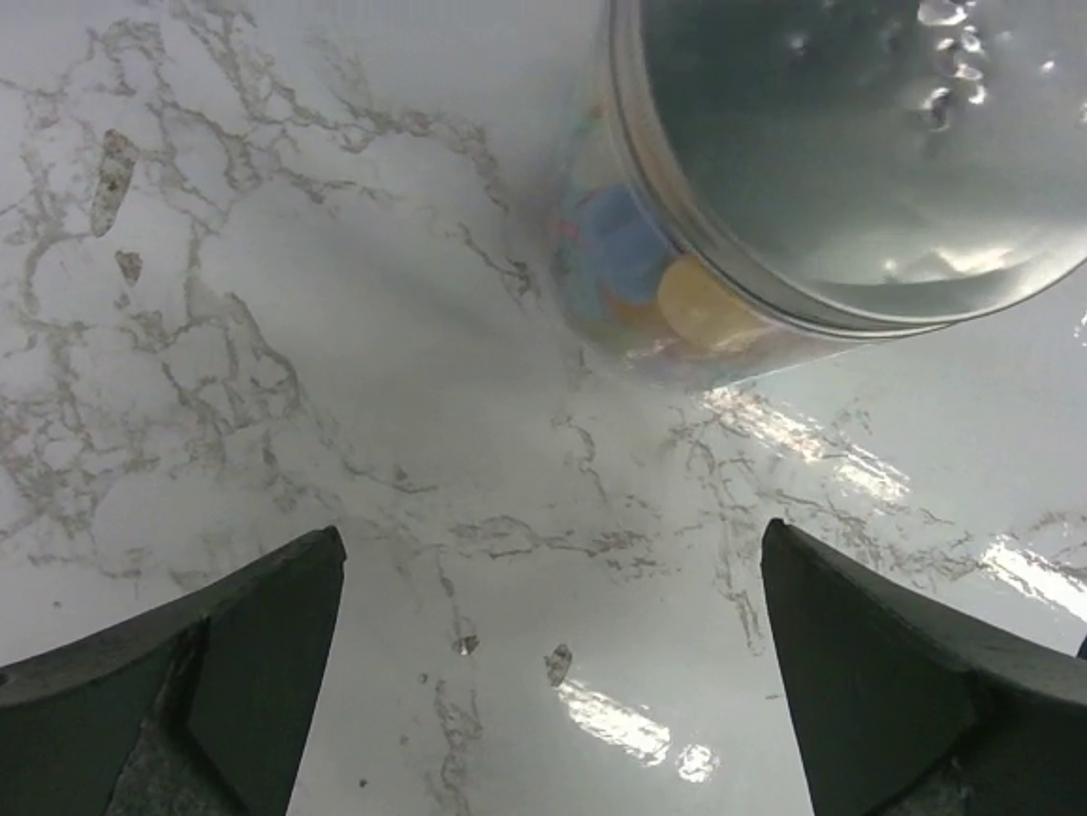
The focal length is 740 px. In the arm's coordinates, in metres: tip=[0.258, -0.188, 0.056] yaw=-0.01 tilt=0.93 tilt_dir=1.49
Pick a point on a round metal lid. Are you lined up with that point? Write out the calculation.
Round metal lid: at (899, 160)
Going straight down, the gripper lands at: (536, 532)
Offset right in the picture ≈ 0.043 m
Offset up in the picture ≈ 0.055 m
Picture right, in the arm's axes = (cos(yaw), sin(yaw)) = (cos(-0.01), sin(-0.01)) = (1.000, -0.010)
Picture up, in the arm's axes = (-sin(yaw), cos(yaw)) = (0.010, 1.000)
Move = offset right * picture right + offset up * picture up = 0.043 * (1.000, -0.010) + 0.055 * (0.010, 1.000) = (0.044, 0.055) m
Target = tip + move = (0.258, -0.188) + (0.044, 0.055) = (0.302, -0.133) m
Distance to move = sqrt(0.044^2 + 0.055^2) = 0.070 m
Lined up (within 0.02 m)? 0.070 >= 0.02, so no
